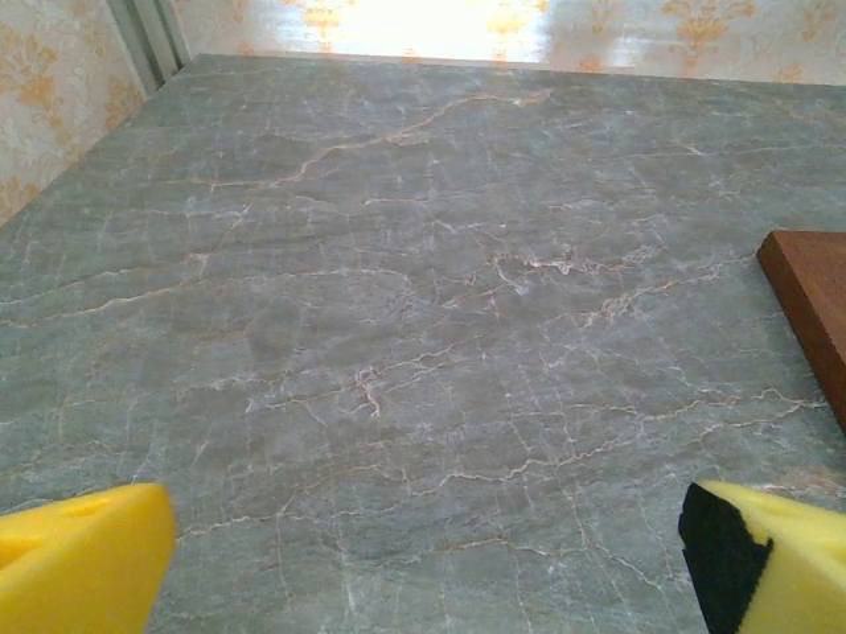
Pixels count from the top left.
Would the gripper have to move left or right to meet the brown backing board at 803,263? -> Right
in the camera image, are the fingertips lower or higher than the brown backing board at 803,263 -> Lower
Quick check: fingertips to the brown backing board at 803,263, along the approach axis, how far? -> Roughly 0.139 metres
